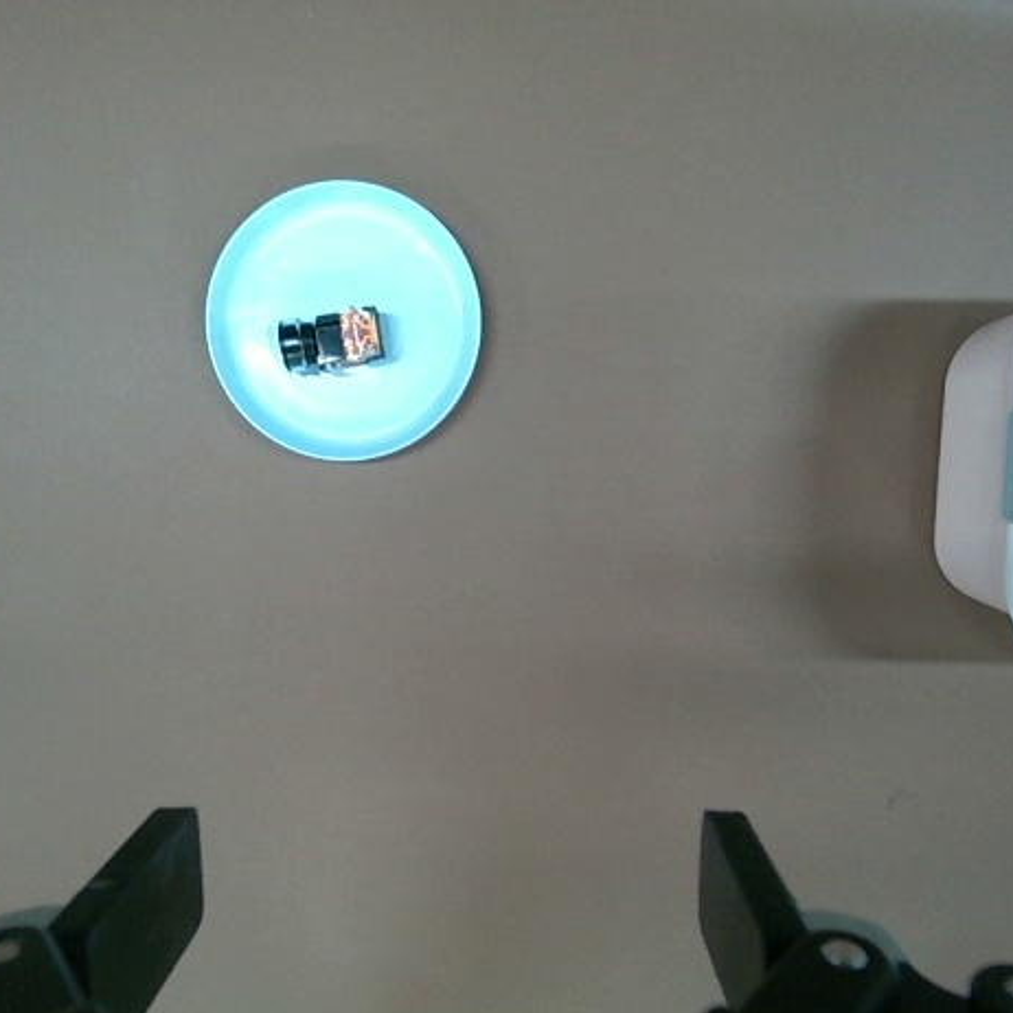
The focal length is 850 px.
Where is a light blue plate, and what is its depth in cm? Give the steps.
Location: (329, 246)
Opposite edges: (344, 183), (344, 459)
Size in pixels = 459 - 183 = 276 px
Real size ~ 18.4 cm
Distance = focal length * real size / size in pixels = 850 * 18.4 / 276 = 56.7 cm
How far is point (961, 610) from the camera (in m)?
0.62
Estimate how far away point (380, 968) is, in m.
0.64
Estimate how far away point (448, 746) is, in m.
0.62
